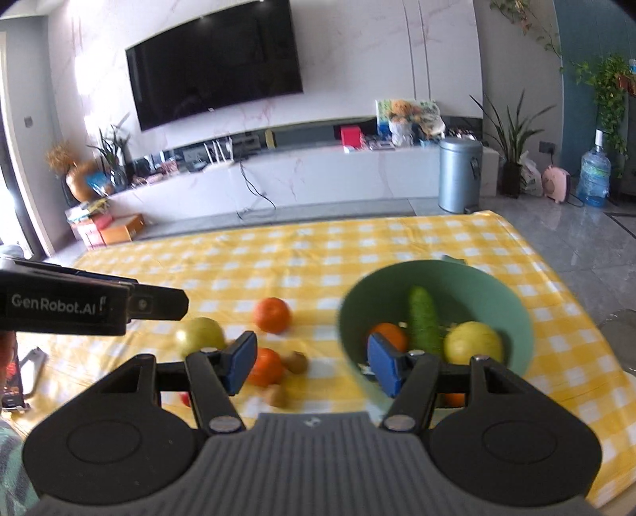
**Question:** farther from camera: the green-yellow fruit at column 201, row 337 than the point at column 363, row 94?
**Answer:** Nope

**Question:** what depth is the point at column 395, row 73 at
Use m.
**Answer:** I'd say 1.553 m.

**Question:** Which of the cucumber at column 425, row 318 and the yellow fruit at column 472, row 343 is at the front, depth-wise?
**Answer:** Pretty sure it's the yellow fruit.

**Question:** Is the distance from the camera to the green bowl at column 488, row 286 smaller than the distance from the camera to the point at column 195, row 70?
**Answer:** Yep

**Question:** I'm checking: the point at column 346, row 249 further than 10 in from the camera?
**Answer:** Yep

